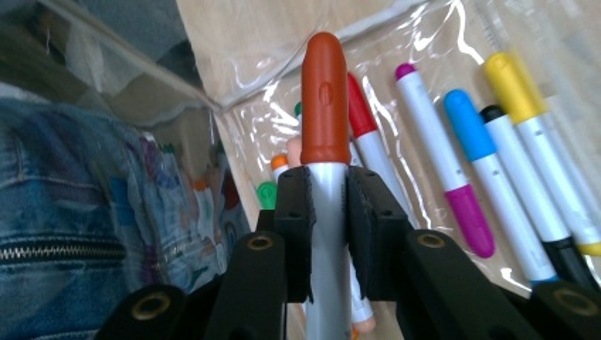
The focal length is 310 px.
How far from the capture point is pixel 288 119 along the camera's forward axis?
0.230 metres

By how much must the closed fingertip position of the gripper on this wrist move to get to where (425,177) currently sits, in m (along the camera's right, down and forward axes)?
(0.077, -0.001, 0.098)

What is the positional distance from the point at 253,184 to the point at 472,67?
0.175m

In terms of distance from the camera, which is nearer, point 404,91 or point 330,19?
point 404,91

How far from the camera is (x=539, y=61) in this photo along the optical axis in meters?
0.200

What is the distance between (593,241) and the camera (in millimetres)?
178

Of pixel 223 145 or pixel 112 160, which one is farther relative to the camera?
pixel 112 160

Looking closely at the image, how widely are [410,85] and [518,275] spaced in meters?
0.141

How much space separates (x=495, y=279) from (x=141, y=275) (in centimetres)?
25.5

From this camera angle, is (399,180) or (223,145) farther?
(223,145)

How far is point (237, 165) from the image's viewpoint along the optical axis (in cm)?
23.6

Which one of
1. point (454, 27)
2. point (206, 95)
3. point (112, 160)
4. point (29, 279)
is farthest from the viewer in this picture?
point (112, 160)

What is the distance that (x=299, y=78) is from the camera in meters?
0.230

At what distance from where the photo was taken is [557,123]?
0.197 metres

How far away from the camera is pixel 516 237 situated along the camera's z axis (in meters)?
0.188

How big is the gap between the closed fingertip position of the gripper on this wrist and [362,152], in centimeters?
10.3

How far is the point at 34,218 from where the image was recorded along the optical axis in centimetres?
19.6

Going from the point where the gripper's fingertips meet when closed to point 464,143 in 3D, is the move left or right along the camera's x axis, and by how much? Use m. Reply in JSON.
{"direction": "right", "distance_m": 0.096}

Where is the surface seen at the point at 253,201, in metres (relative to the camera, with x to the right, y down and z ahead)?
(-0.035, 0.024, 0.232)

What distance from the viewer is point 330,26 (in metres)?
0.229

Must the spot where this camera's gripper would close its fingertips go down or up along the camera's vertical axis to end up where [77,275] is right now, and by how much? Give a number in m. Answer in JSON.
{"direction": "down", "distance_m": 0.063}

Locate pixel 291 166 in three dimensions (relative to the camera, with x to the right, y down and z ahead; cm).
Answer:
(-0.6, -0.2, 21.8)

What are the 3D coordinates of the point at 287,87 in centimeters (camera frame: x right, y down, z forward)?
(-1.0, -6.2, 23.1)

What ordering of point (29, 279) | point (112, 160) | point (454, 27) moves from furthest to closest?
point (112, 160) → point (454, 27) → point (29, 279)

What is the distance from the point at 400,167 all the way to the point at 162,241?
20.0cm

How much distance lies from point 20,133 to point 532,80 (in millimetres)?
368

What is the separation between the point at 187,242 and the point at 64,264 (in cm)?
8.2
